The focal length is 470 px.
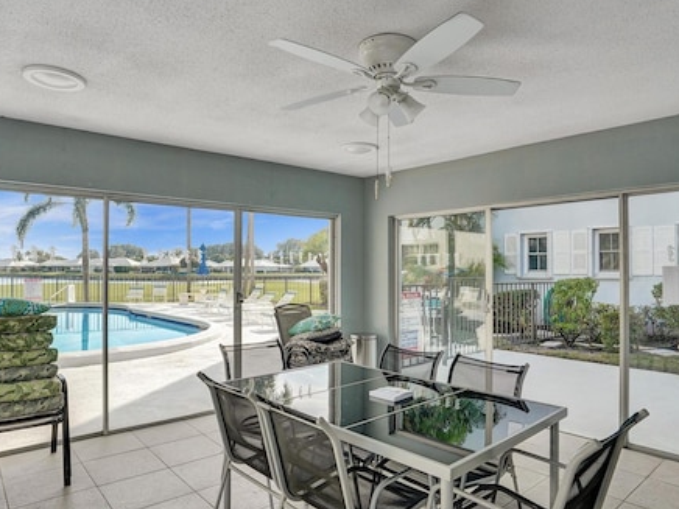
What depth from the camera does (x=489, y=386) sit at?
8.99 ft

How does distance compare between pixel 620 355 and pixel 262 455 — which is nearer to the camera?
pixel 262 455

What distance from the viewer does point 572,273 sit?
4187 millimetres

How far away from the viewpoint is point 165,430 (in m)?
4.24

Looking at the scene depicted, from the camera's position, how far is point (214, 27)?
2273 millimetres

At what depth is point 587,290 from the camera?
4081 millimetres

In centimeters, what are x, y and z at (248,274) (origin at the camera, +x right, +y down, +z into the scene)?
(-98, 22, 513)

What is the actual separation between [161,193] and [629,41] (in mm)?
3828

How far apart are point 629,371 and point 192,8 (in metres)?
4.04

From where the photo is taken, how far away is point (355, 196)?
20.0 ft

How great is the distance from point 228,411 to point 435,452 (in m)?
1.06

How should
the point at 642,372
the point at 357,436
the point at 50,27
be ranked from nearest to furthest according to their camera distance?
the point at 357,436, the point at 50,27, the point at 642,372

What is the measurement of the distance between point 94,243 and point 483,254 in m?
3.72

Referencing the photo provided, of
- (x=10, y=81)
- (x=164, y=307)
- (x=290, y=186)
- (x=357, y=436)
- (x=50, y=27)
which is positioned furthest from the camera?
(x=290, y=186)

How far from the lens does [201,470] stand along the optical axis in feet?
11.1

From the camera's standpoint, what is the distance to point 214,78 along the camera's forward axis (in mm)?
2890

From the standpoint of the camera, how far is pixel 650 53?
2.47 meters

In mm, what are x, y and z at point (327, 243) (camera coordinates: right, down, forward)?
(-141, -137, 5952)

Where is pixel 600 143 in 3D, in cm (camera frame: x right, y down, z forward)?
(220, -93, 391)

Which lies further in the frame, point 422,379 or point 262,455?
point 422,379

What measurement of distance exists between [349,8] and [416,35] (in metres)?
0.38

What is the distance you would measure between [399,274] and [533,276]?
1.77m

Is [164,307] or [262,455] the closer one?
[262,455]
